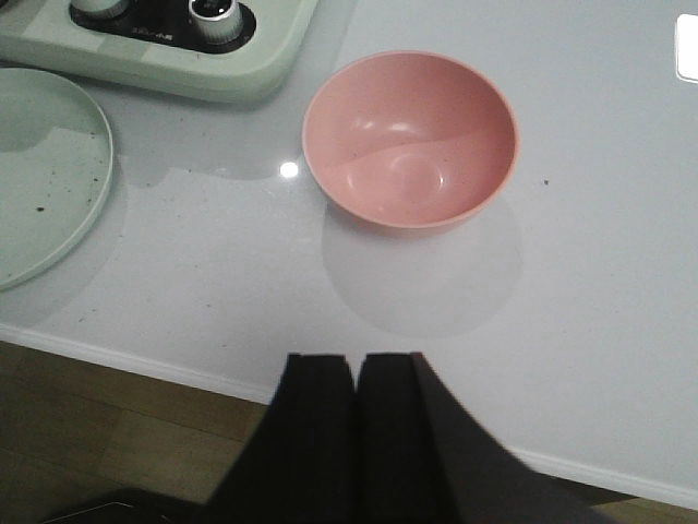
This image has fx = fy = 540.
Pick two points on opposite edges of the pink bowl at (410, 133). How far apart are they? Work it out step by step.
Actual span ≈ 13.4 cm
Edges: (302, 132), (516, 147)
Span in the image = √((516 − 302)² + (147 − 132)²) = 215 px
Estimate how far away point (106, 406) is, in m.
1.10
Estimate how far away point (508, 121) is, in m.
0.34
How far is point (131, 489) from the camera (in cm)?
104.4
